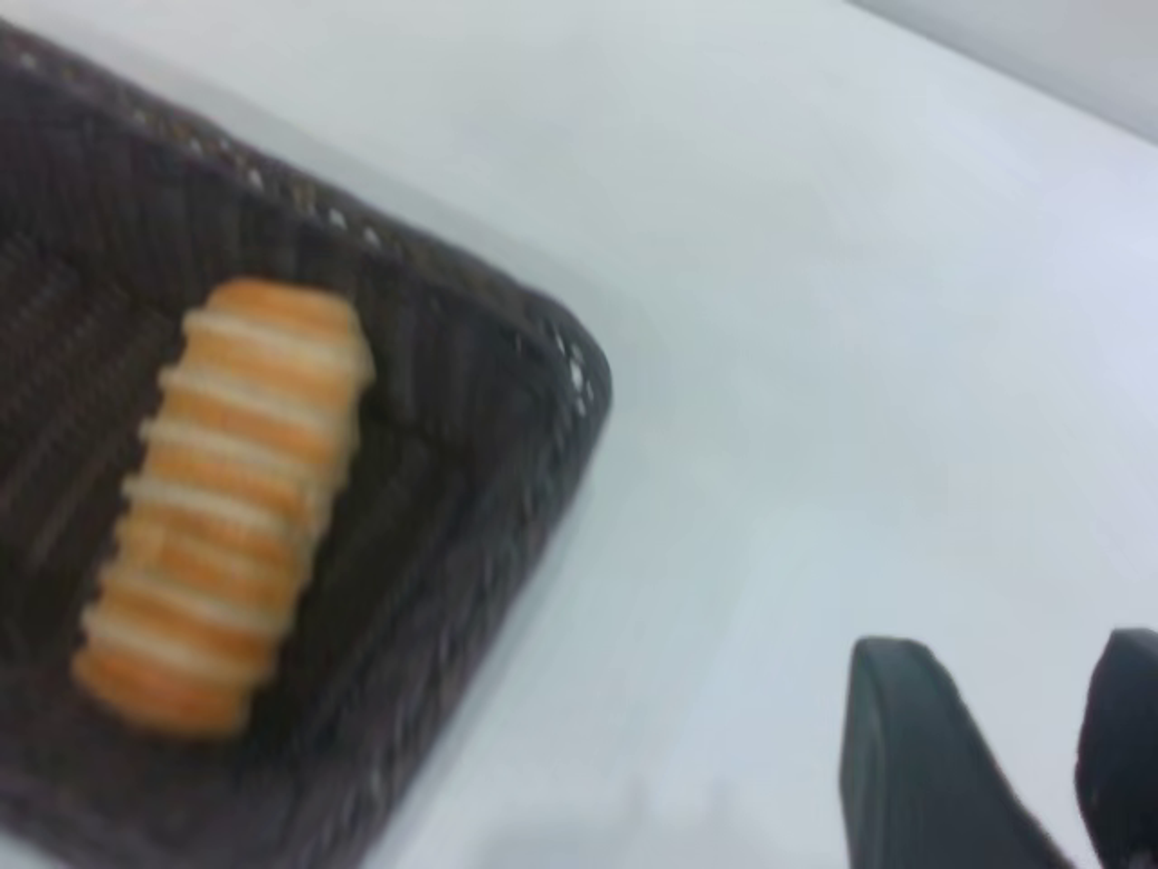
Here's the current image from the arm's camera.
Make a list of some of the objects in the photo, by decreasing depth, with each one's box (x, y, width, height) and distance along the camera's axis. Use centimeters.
- dark brown wicker basket: [0, 22, 610, 847], 36.9 cm
- striped bread: [72, 281, 303, 458], 33.2 cm

